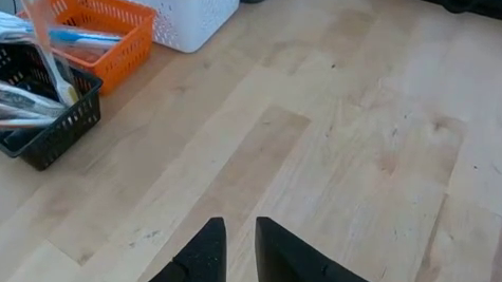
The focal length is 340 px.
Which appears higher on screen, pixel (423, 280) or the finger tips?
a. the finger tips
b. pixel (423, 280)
a

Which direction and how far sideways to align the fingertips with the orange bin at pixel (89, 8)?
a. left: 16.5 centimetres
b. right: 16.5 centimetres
a

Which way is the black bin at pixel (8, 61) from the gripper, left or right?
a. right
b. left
b

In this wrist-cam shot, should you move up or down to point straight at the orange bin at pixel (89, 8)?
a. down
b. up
b

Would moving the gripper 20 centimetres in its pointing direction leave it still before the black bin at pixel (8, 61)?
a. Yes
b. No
a

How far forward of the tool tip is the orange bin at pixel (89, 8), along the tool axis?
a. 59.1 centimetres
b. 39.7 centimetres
b

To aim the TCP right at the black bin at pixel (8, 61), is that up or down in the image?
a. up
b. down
a

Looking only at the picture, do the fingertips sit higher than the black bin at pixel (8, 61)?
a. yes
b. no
b

